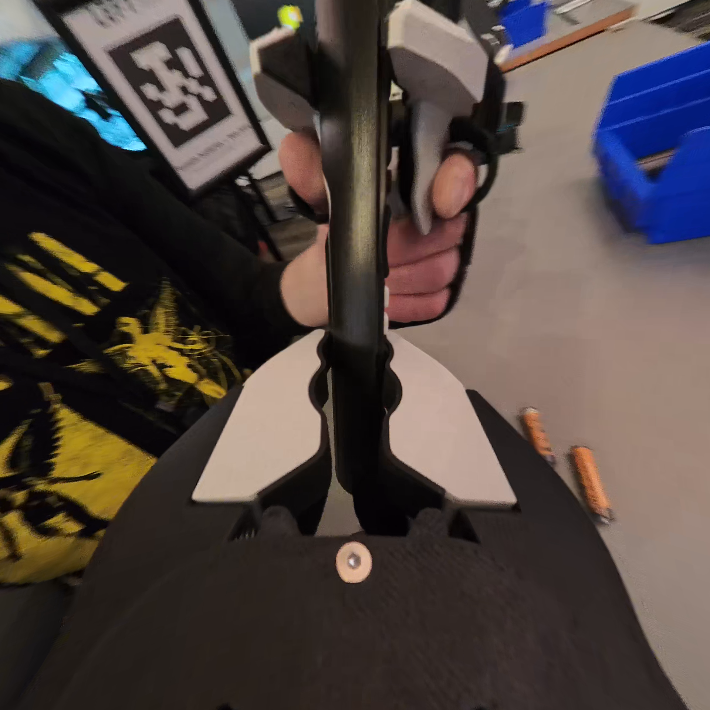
the spot at pixel column 187, row 35 camera range	54 cm
the spot at pixel column 589, row 334 camera range	25 cm
the spot at pixel column 497, row 238 camera range	40 cm
the spot at pixel column 542, row 320 camera range	28 cm
the spot at pixel column 413, row 480 camera range	7 cm
the spot at pixel column 613, row 0 camera range	128 cm
Euclidean the spot at pixel column 589, row 334–the spot at pixel column 497, row 238	20 cm
depth to the spot at pixel column 117, row 695	4 cm
